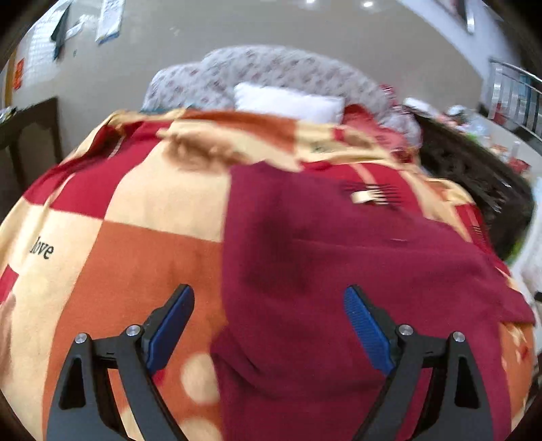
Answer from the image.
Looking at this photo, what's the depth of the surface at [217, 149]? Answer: 0.269 m
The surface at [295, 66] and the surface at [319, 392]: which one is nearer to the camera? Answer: The surface at [319, 392]
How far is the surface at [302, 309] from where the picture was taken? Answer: 0.143 m
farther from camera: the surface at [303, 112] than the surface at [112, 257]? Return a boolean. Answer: True
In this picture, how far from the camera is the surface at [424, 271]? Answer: 0.174 m
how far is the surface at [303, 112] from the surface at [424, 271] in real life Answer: 0.661 m
